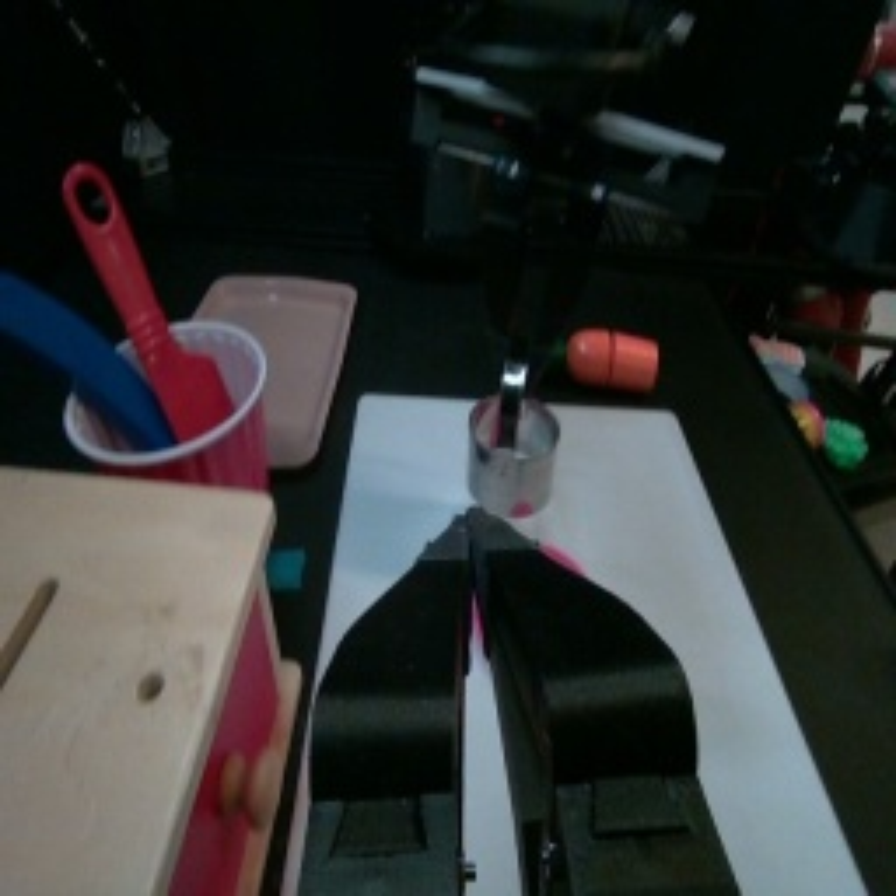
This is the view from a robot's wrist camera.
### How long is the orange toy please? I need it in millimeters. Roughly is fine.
~72 mm

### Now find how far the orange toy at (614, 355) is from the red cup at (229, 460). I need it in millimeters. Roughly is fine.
~317 mm

